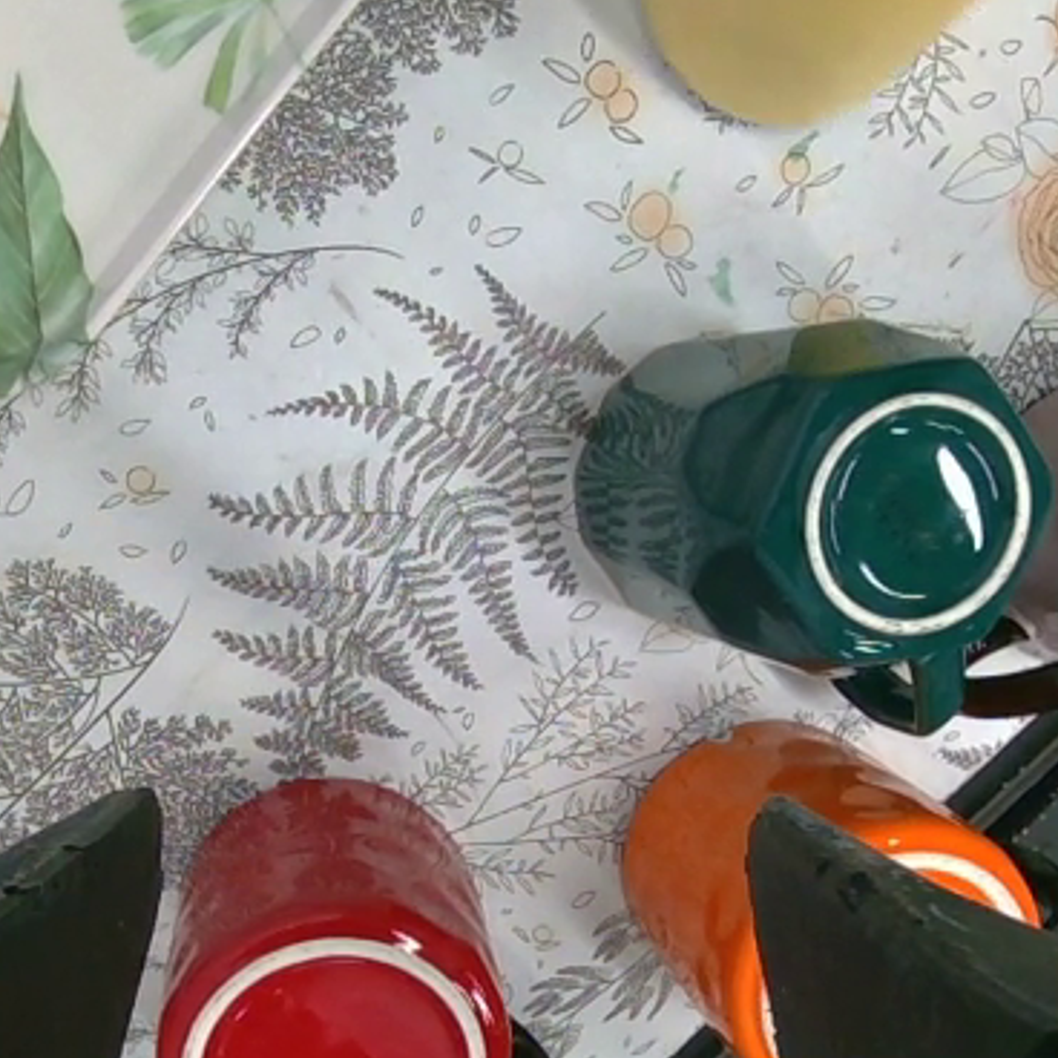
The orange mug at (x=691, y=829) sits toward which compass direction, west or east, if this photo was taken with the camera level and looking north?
East.
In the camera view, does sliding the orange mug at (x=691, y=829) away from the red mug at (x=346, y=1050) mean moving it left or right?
Right.
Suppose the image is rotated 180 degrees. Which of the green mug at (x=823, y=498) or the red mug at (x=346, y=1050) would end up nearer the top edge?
The red mug.
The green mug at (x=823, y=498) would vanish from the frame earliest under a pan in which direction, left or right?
Left.
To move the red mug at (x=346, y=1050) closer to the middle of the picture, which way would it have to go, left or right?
Right.
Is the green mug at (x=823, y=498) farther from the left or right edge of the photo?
Left.
